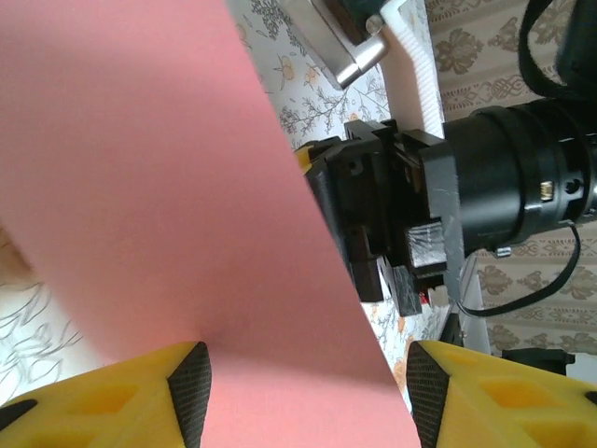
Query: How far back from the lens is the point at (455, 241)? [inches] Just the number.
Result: 4.6
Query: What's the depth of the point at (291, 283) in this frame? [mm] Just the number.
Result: 95
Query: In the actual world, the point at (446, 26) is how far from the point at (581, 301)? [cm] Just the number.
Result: 50.5
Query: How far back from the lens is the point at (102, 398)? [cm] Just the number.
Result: 7.0
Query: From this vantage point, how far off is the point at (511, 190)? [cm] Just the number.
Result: 13.6
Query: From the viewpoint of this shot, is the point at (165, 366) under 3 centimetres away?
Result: nope
